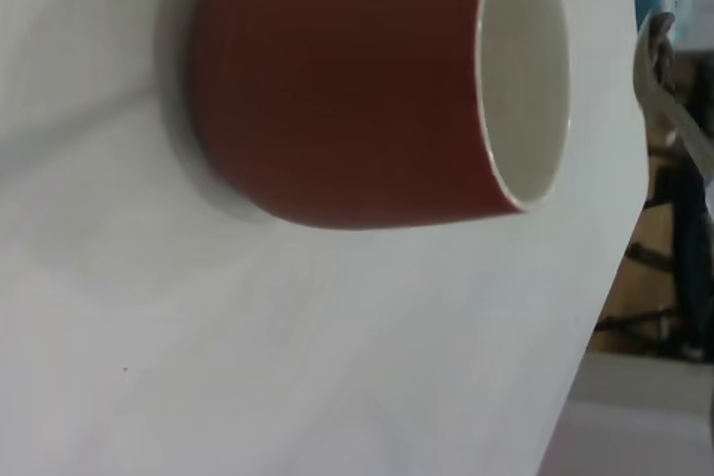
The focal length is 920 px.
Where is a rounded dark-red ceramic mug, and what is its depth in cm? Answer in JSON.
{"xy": [368, 69], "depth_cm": 22.2}
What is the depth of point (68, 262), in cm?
21.8
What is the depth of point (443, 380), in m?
0.413
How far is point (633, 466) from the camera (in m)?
2.050
